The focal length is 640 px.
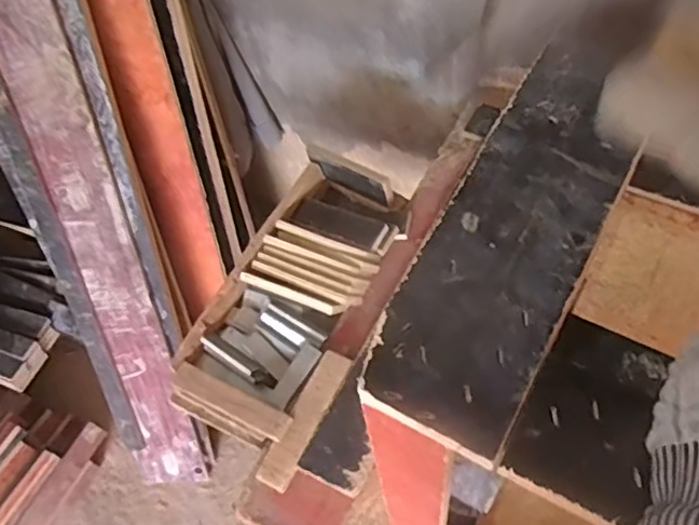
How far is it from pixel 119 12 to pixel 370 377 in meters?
0.911

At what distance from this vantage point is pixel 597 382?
0.971 ft

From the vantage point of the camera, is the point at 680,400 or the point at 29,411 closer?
the point at 680,400

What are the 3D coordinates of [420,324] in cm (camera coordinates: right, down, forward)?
(3.6, 3.1, 31.9)

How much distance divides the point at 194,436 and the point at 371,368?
4.025 ft

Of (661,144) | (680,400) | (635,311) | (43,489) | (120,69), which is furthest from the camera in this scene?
(43,489)

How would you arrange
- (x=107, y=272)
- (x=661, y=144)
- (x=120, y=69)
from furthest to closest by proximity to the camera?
(x=107, y=272) → (x=120, y=69) → (x=661, y=144)

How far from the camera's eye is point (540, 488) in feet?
0.903

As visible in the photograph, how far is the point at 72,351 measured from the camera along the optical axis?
1.582 m

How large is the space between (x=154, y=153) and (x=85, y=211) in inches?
6.60

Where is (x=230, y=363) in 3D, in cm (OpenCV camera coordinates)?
(-17.2, 14.6, 92.3)

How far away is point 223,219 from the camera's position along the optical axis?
1330mm

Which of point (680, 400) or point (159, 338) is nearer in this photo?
point (680, 400)

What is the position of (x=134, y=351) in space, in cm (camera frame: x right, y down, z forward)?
(-43.2, 17.9, 129.0)

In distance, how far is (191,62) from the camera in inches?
44.46

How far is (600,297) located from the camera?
35.65 inches

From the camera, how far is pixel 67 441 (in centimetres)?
152.7

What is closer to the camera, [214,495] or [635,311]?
[635,311]

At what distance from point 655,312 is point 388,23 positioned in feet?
2.150

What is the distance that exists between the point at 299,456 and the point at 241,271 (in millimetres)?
297

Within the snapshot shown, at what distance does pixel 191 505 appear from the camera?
145.7 centimetres

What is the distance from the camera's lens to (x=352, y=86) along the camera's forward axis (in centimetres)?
128.6

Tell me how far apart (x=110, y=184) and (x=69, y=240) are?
143 millimetres
